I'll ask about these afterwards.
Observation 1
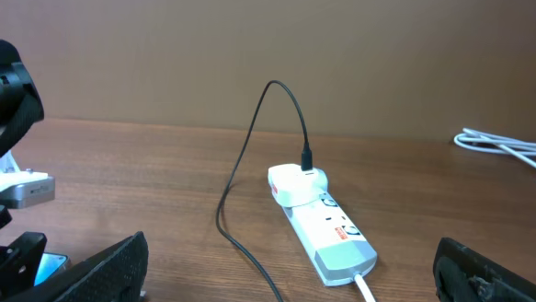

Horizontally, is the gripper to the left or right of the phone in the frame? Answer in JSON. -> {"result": "right"}
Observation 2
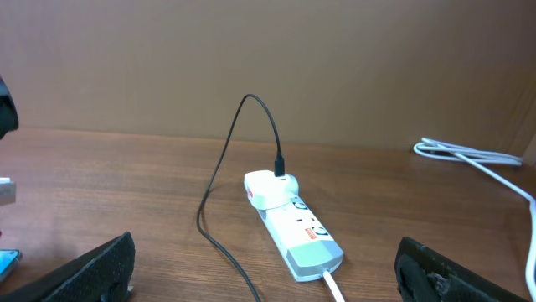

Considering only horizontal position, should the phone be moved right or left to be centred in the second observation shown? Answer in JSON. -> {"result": "right"}
